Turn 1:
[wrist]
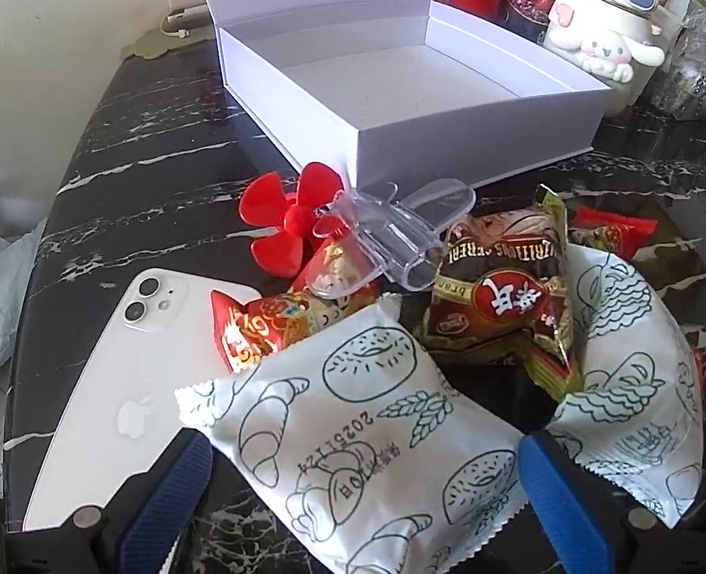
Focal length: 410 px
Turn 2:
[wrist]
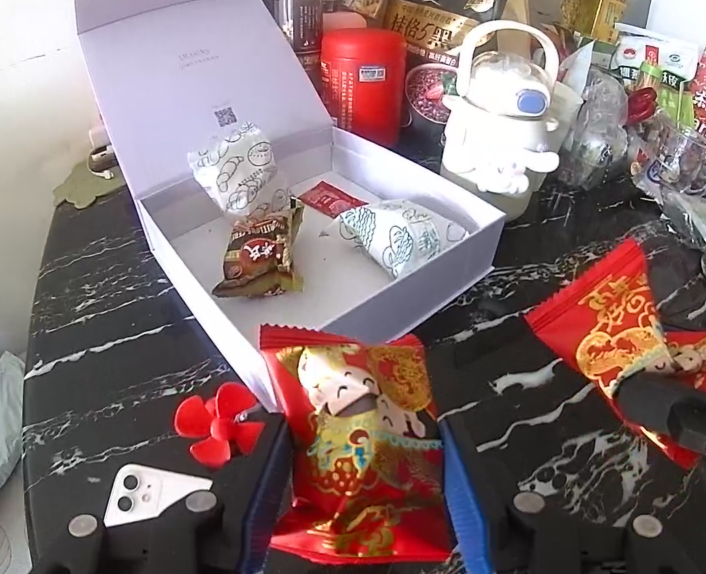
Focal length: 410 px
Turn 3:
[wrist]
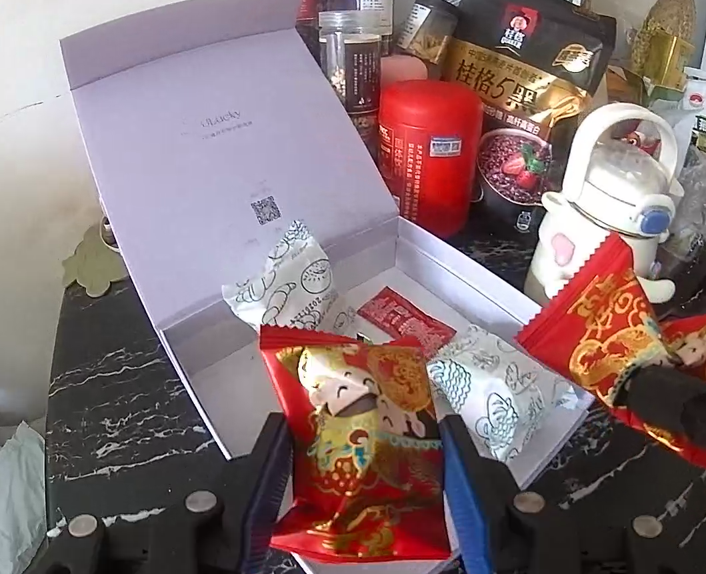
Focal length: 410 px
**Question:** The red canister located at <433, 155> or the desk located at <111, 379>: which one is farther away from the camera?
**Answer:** the red canister

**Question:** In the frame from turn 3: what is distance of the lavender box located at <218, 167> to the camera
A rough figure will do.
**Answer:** 0.30 metres

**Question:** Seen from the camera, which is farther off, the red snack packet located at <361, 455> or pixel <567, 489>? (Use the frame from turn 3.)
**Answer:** pixel <567, 489>

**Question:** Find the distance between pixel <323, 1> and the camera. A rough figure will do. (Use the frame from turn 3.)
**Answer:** 0.38 metres

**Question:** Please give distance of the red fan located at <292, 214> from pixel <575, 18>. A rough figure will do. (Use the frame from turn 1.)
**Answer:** 0.30 metres

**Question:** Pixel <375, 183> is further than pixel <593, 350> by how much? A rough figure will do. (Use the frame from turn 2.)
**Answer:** 0.29 metres

